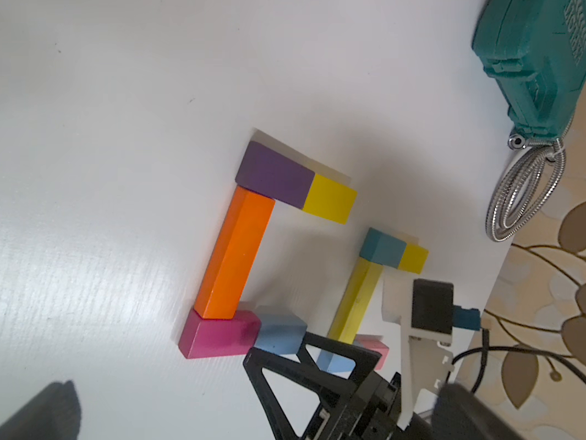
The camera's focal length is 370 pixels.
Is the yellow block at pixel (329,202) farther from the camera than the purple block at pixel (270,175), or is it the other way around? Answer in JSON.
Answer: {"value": "yellow block"}
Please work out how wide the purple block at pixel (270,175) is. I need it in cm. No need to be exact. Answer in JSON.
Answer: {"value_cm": 3}
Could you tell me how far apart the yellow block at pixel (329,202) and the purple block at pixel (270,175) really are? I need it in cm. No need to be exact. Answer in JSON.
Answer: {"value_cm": 7}
